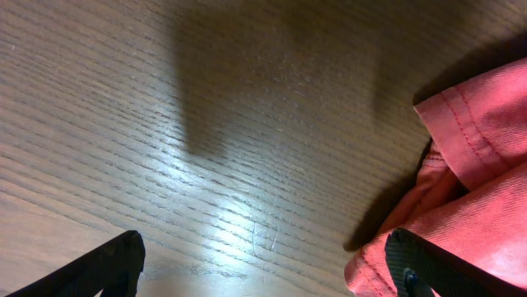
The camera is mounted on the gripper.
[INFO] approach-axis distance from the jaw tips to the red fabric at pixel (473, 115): 4.1 cm
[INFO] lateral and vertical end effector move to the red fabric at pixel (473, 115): Right: 9.2 cm, up: 3.4 cm
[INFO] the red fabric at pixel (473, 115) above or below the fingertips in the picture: Above
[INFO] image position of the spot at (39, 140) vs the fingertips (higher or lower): Higher
